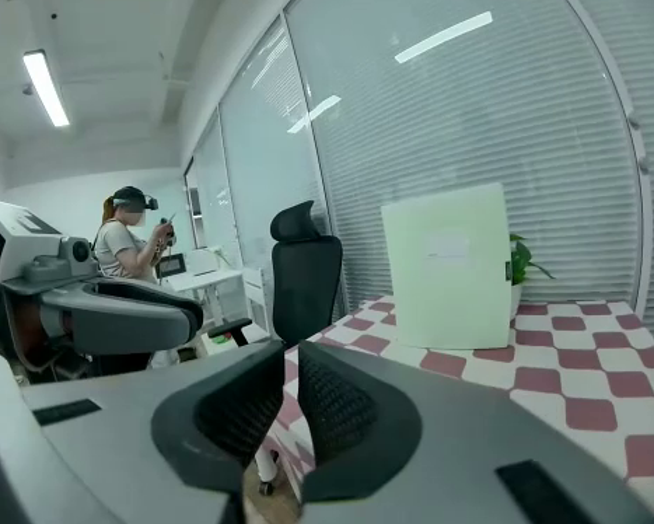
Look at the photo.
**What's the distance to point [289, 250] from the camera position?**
1073 mm

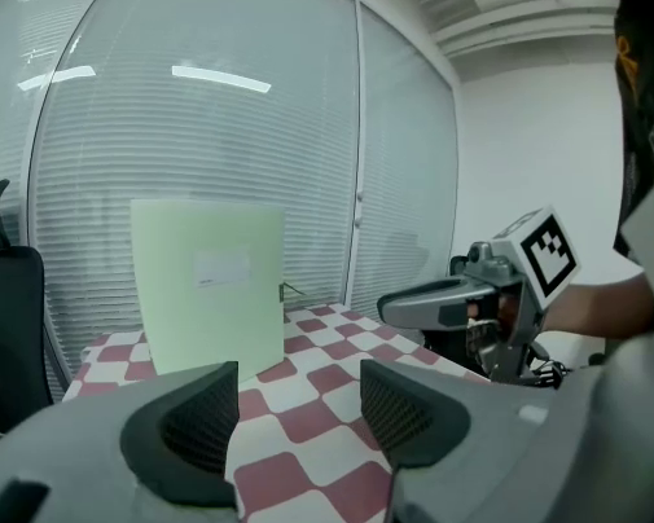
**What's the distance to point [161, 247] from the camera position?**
193 mm

